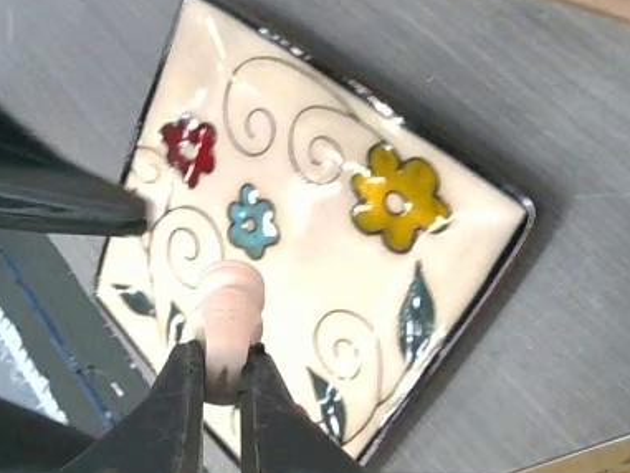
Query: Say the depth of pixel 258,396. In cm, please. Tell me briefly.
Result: Roughly 10.8 cm from the viewpoint.
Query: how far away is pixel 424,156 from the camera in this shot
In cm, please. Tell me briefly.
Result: About 27.2 cm from the camera.
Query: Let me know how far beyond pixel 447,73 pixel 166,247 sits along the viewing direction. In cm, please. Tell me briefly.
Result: Around 9.7 cm, I think.
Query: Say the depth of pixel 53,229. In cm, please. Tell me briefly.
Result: Maybe 14.6 cm.
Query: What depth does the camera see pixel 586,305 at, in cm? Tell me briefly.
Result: Close to 26.2 cm.
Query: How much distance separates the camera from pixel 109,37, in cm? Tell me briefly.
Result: It's roughly 40.3 cm from the lens.
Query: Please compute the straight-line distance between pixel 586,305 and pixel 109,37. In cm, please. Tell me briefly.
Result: The distance is about 31.2 cm.
